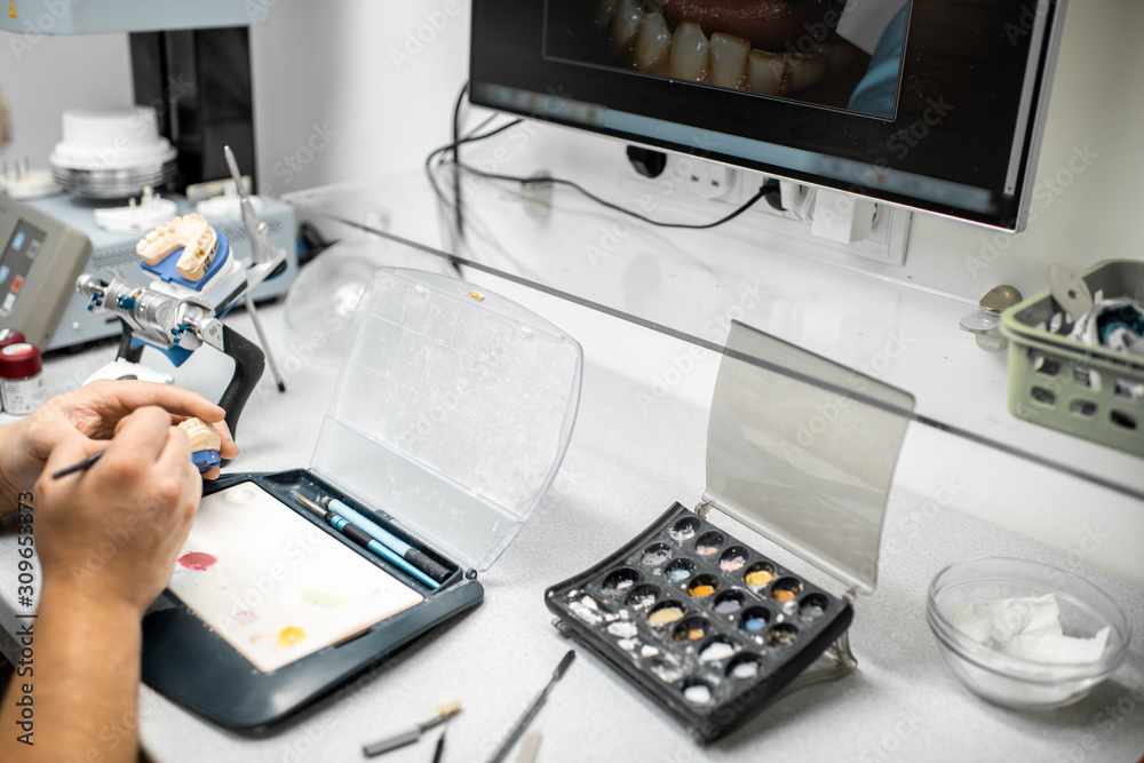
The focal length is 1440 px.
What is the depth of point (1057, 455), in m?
0.870
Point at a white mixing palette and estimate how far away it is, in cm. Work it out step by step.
Position in the image: (278, 579)
Endpoints: (184, 545), (386, 618)
Size in the image = sqrt((386 - 184)**2 + (618 - 545)**2) = 215 px
Actual size ~ 14.3 cm
Distance from the camera = focal length * actual size / size in the image = 1440 * 14.3 / 215 = 95.8 cm
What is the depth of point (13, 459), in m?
0.992
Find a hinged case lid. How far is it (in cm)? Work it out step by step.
Position in the image: (450, 412)
Endpoints: (427, 272), (475, 567)
Size in the image = sqrt((475 - 427)**2 + (567 - 272)**2) = 299 px
Actual size ~ 21.7 cm
Distance from the camera = focal length * actual size / size in the image = 1440 * 21.7 / 299 = 104.5 cm
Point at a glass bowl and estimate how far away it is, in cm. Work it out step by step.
Position in the image: (1017, 668)
Endpoints: (928, 604), (1120, 661)
Size in the image = sqrt((1120 - 928)**2 + (661 - 604)**2) = 200 px
Actual size ~ 12.7 cm
Distance from the camera = focal length * actual size / size in the image = 1440 * 12.7 / 200 = 91.4 cm
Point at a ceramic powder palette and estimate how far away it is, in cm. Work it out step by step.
Position in the image: (721, 581)
Endpoints: (656, 701), (851, 372)
Size in the image = sqrt((851 - 656)**2 + (701 - 372)**2) = 382 px
Actual size ~ 24.9 cm
Distance from the camera = focal length * actual size / size in the image = 1440 * 24.9 / 382 = 93.9 cm
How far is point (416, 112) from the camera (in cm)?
148.6
